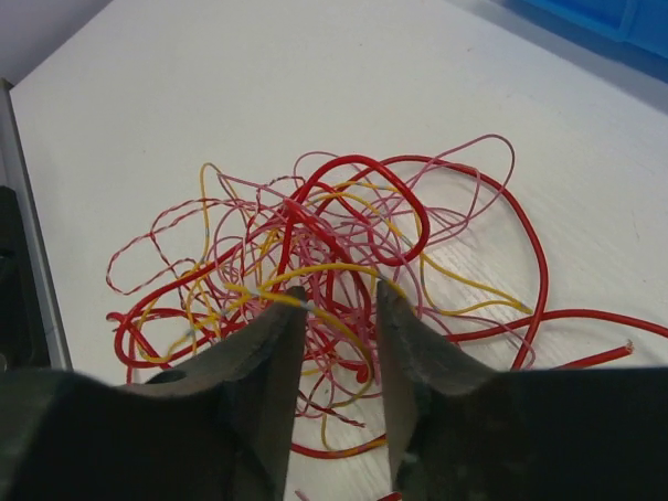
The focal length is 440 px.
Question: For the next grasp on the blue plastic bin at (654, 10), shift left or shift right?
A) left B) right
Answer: B

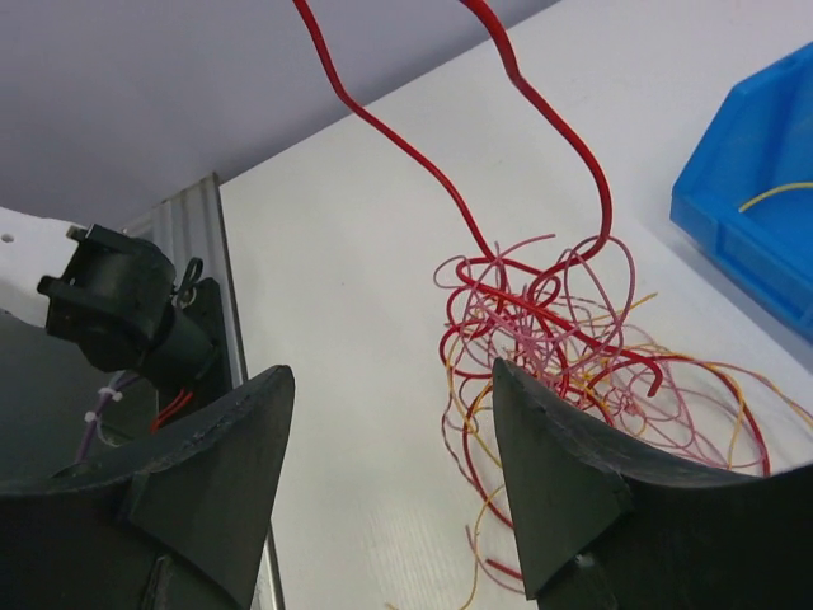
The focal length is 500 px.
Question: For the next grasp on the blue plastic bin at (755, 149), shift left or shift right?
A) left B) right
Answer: B

